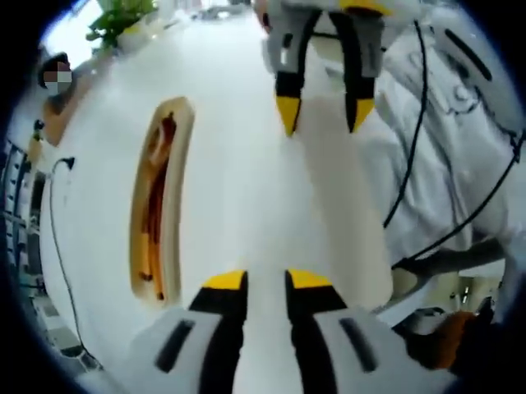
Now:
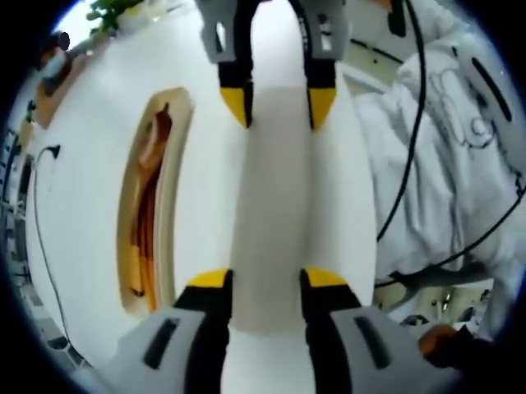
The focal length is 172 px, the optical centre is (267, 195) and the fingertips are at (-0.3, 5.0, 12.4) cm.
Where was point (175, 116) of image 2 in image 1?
[178, 122]
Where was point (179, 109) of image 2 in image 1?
[182, 115]
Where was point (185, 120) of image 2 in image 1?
[187, 124]
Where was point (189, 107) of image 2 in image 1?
[190, 114]
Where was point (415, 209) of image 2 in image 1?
[408, 185]
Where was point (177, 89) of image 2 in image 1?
[179, 98]
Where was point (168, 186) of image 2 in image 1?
[174, 183]
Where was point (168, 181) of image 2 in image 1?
[174, 178]
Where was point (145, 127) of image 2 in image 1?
[154, 132]
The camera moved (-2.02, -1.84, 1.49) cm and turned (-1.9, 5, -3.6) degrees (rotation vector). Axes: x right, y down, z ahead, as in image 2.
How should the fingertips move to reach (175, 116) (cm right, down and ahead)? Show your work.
Same point in image 1: (178, 122)
Lens distortion: too large to triangulate
Estimated depth ≈ 13.3 cm
Right of the camera ≈ -8.7 cm
Down from the camera ≈ -7.4 cm
From the fingertips = (right, down, depth) − fingertips = (-8.7, -7.4, 13.3) − (-0.3, 5.0, 12.4) = (-8.4, -12.4, 0.9) cm
Is that point where the fingertips would close? no
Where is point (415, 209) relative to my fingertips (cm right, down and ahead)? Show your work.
Same point in image 1: (408, 185)
Lens distortion: too large to triangulate
Estimated depth ≈ 13.4 cm
Right of the camera ≈ 16.0 cm
Down from the camera ≈ 1.5 cm
From the fingertips = (right, down, depth) − fingertips = (16.0, 1.5, 13.4) − (-0.3, 5.0, 12.4) = (16.3, -3.5, 1.0) cm
Is that point where the fingertips would close? no
